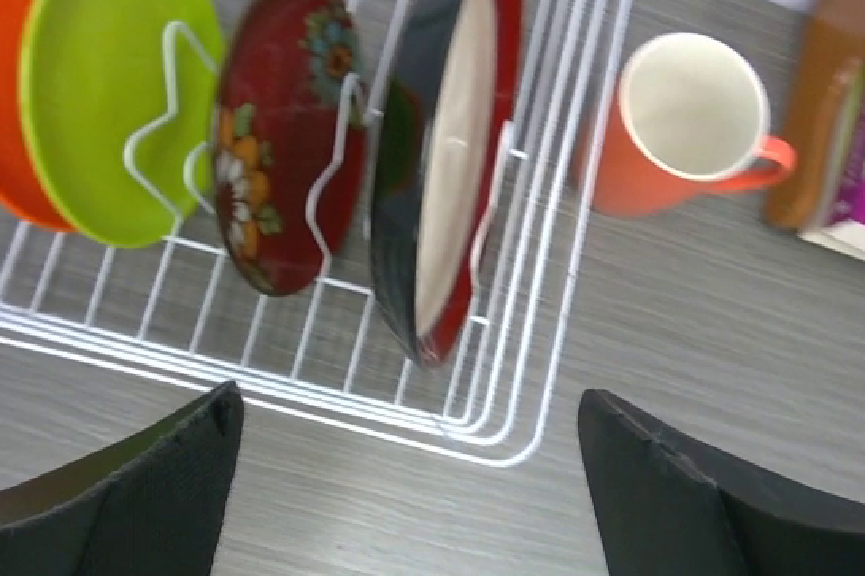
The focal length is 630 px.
Question: When the gripper slides sideways to push the orange mug, which side of the gripper leads, left or right, from the camera's view?
Answer: Right

Question: Pulling the orange mug to centre it in the picture: is the leading edge its left or right side?
Answer: Left

